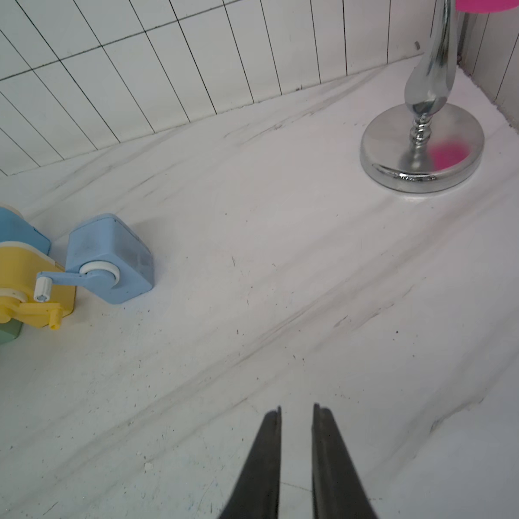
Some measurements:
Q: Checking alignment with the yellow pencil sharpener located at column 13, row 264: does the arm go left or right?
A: left
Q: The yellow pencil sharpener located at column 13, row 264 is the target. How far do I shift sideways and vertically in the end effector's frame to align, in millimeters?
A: left by 306, down by 55
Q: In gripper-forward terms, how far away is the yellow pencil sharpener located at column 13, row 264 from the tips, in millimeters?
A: 211
